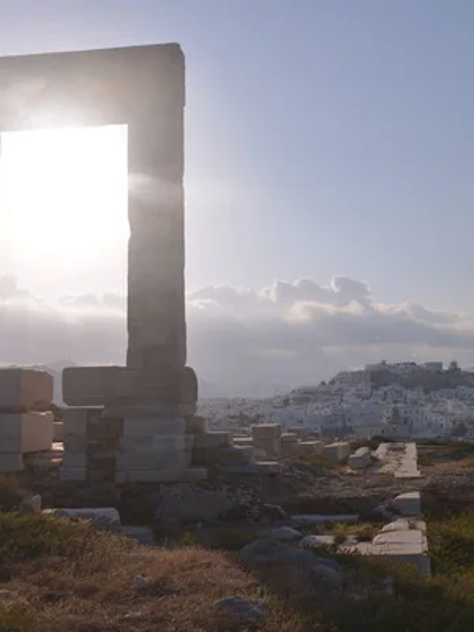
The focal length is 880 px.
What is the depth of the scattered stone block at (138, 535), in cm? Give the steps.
Edges: (121, 532), (154, 534)
Real size ≈ 37.9 cm
Size in the image = √((154 - 121)² + (534 - 532)²) = 33 px
Depth = focal length × real size / size in the image = 880 × 37.9 / 33 = 1010.7 cm
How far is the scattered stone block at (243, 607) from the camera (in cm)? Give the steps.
Edges: (214, 604), (267, 613)
Real size ≈ 34.7 cm
Size in the image = √((267 - 214)² + (613 - 604)²) = 54 px
Depth = focal length × real size / size in the image = 880 × 34.7 / 54 = 565.5 cm
